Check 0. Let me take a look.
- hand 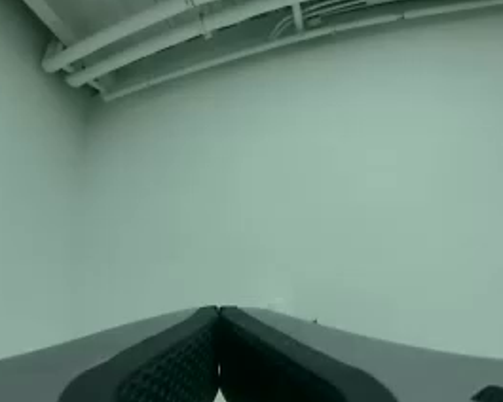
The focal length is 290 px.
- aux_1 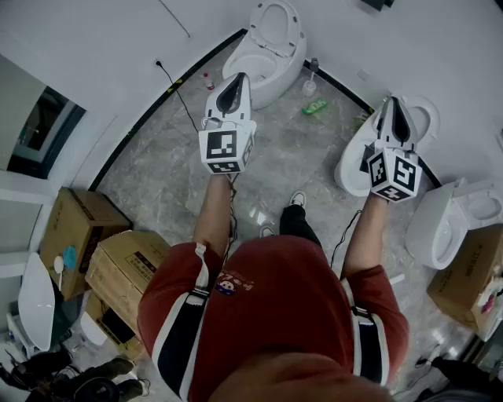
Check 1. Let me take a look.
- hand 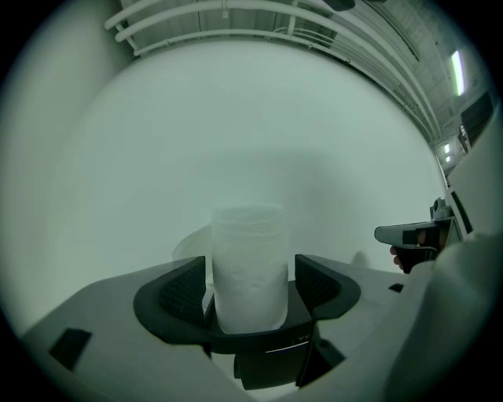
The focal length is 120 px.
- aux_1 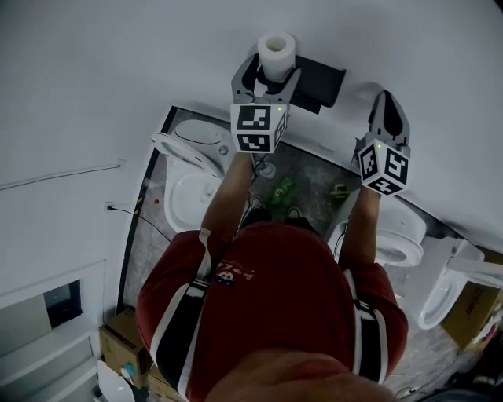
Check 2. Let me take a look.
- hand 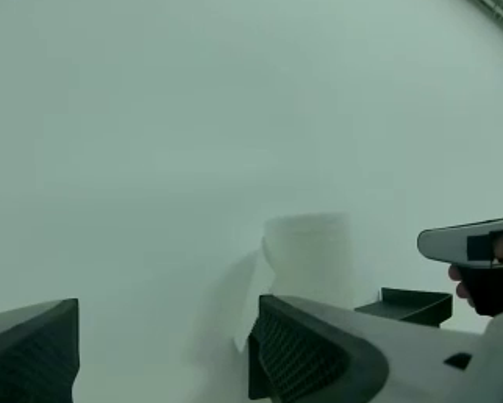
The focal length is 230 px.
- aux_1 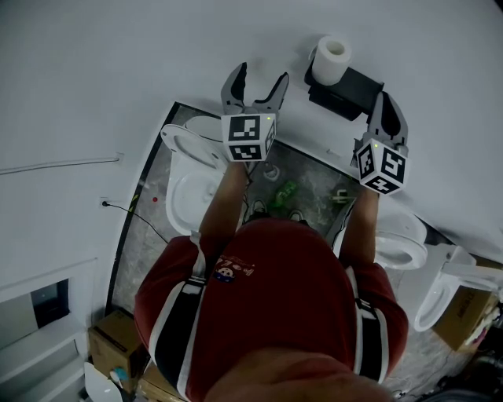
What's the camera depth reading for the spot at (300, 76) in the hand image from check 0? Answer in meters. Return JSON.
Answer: {"estimate_m": 1.60}
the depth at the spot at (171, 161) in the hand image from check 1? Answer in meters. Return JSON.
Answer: {"estimate_m": 0.18}
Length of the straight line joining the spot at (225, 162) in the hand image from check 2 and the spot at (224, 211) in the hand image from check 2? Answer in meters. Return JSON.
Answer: {"estimate_m": 0.06}
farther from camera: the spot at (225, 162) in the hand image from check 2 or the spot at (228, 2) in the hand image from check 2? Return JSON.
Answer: {"estimate": "spot at (228, 2) in the hand image from check 2"}
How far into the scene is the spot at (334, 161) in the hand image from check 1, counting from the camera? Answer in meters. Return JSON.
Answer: {"estimate_m": 0.21}
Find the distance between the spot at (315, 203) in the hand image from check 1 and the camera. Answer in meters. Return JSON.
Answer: {"estimate_m": 0.18}
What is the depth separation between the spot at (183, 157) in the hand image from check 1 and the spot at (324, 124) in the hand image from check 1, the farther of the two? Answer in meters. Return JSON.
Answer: {"estimate_m": 0.05}
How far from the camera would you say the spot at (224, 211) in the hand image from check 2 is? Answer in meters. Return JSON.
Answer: {"estimate_m": 0.25}
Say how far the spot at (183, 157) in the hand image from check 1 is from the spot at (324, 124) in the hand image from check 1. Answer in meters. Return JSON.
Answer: {"estimate_m": 0.32}
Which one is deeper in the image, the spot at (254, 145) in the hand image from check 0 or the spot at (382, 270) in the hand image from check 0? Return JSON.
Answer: {"estimate": "spot at (254, 145) in the hand image from check 0"}
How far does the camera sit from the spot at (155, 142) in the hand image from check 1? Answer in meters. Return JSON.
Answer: {"estimate_m": 0.18}
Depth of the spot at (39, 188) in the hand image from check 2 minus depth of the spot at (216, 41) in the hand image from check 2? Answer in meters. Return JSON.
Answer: {"estimate_m": -0.13}
